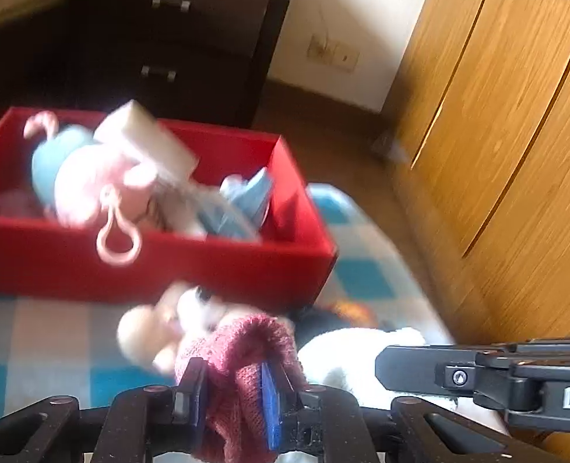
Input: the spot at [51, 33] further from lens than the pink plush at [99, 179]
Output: Yes.
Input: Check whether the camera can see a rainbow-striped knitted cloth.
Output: No.
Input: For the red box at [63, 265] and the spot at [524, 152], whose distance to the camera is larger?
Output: The spot at [524, 152].
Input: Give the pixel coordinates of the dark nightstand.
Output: [180, 33]
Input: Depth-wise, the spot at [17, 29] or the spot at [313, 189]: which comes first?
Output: The spot at [313, 189].
